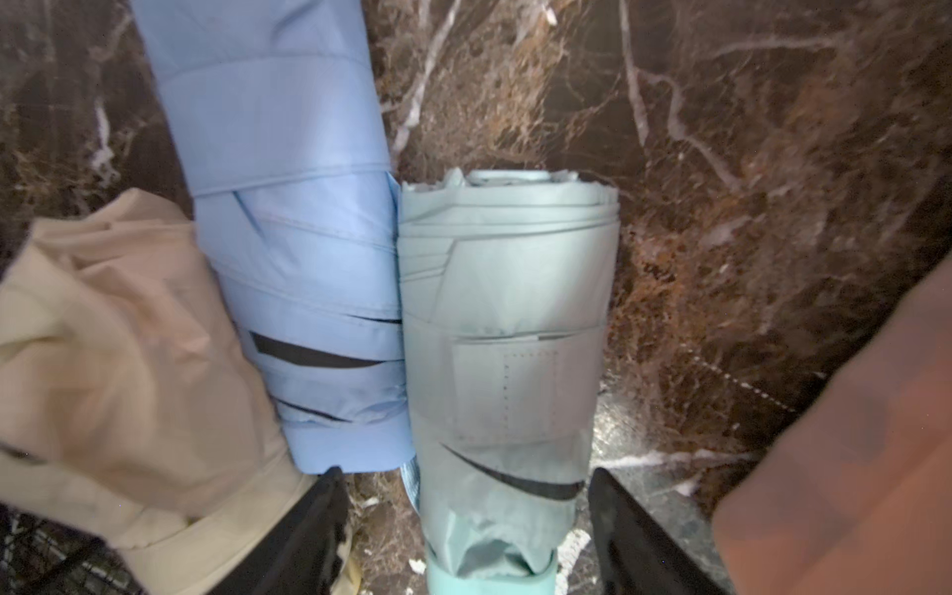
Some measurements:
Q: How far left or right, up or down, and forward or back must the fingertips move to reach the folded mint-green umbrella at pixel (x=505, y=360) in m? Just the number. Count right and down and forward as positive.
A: [+0.011, -0.031, +0.014]
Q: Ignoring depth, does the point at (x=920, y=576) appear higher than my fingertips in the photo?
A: no
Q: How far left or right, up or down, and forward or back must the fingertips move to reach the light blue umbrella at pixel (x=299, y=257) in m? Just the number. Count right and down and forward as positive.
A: [-0.048, -0.054, +0.029]
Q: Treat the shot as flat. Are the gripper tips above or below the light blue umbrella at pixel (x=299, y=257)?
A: below
